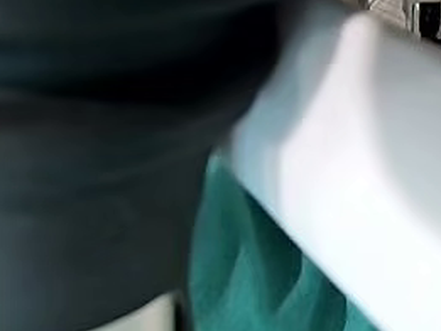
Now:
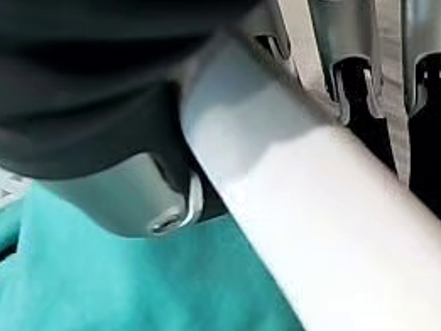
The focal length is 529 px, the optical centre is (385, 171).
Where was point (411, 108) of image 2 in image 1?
moved
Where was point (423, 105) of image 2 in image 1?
moved
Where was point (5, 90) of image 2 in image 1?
on the gripper
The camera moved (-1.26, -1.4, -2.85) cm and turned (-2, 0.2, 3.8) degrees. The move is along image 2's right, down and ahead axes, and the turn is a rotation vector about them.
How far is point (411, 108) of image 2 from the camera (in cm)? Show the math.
Match in image 1: it moved, so can't triangulate
Estimated depth ≈ 14.2 cm
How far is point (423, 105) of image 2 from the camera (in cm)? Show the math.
Match in image 1: it moved, so can't triangulate
Estimated depth ≈ 13.9 cm
